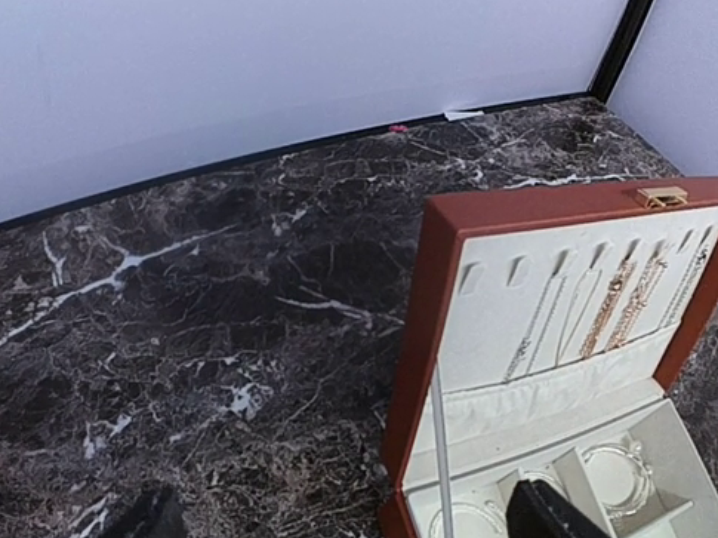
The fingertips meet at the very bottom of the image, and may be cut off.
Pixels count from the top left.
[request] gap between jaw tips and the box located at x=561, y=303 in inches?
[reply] Roughly 7.4 inches.
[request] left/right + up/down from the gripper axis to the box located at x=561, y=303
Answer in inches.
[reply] 4.4 inches right, 1.5 inches down.
